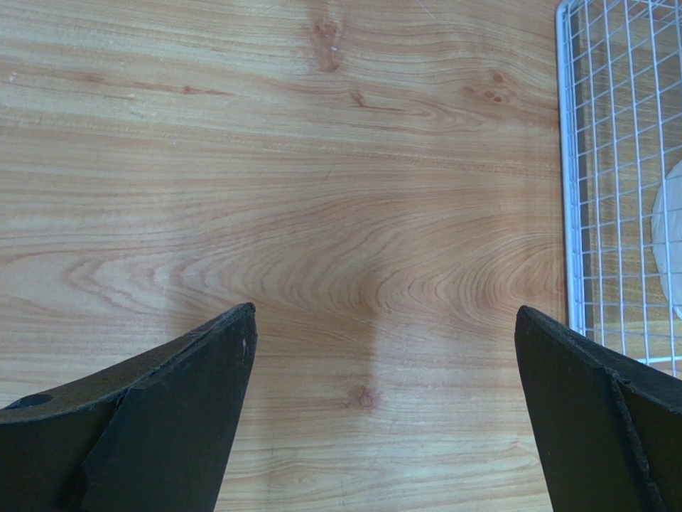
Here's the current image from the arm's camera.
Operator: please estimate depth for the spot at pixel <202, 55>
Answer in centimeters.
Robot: 21.2 cm.
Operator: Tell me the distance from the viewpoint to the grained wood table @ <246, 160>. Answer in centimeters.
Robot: 21.2 cm.
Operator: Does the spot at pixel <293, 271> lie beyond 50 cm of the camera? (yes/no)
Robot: No.
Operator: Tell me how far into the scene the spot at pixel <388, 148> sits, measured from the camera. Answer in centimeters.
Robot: 22.5 cm.
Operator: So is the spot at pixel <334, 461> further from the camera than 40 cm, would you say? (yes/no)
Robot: No.
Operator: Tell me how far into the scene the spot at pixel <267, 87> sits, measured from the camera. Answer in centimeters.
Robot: 21.6 cm.
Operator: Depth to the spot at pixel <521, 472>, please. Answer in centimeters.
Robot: 22.4 cm.
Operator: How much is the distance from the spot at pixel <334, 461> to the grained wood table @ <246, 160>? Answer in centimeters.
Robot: 14.2 cm.
